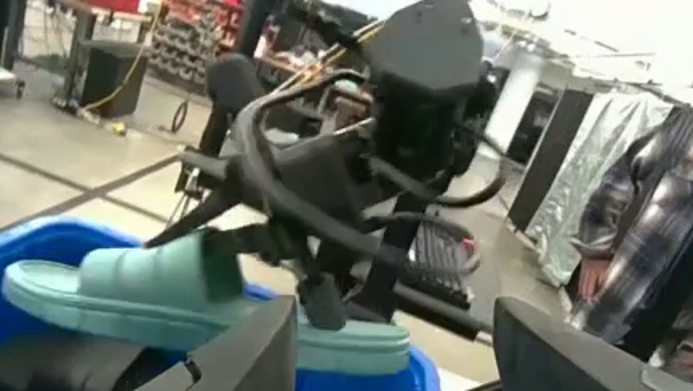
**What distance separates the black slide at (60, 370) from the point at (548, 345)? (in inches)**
20.0

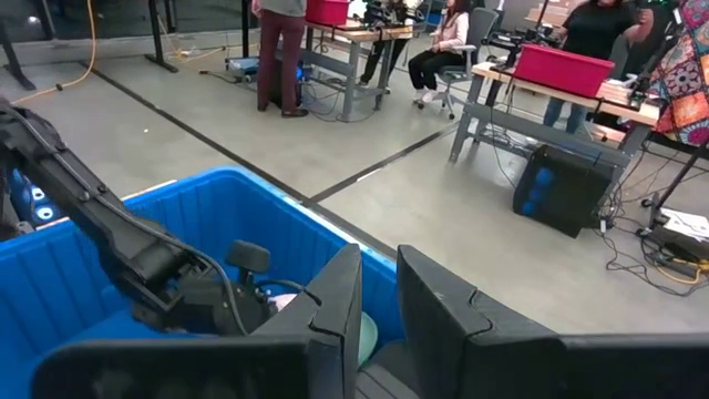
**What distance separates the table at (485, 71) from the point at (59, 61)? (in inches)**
171.1

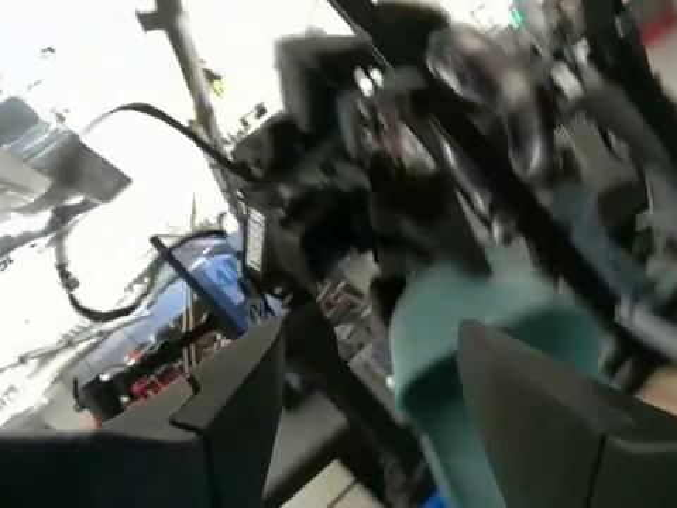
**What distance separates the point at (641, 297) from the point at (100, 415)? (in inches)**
39.7

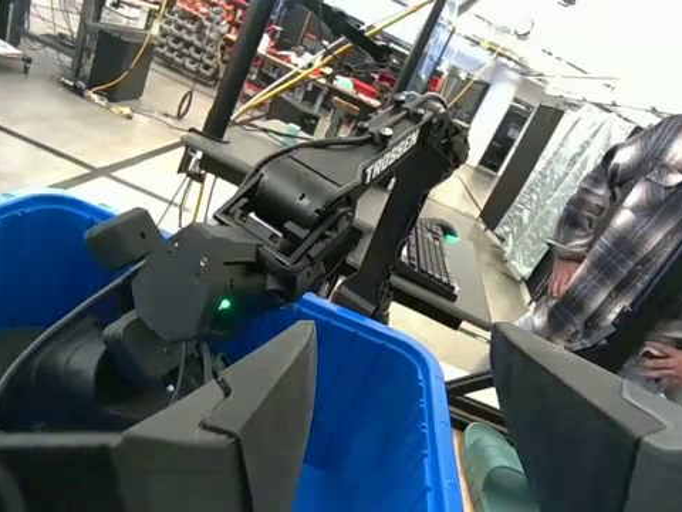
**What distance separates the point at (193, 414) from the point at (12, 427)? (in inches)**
14.7

